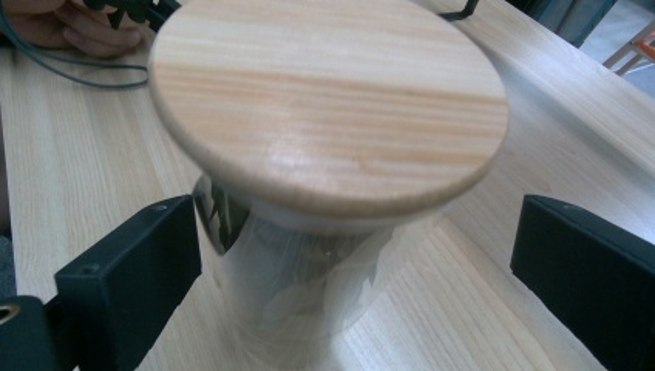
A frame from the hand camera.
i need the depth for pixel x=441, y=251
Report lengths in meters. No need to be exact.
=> Around 0.21m
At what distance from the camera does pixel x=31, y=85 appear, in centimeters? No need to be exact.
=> Around 25cm
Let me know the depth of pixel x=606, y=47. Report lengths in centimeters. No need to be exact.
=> Around 204cm
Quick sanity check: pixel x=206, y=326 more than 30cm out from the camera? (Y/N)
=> N
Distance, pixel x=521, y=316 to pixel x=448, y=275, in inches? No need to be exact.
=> Around 2in
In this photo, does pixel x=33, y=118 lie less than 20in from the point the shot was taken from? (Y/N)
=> Y
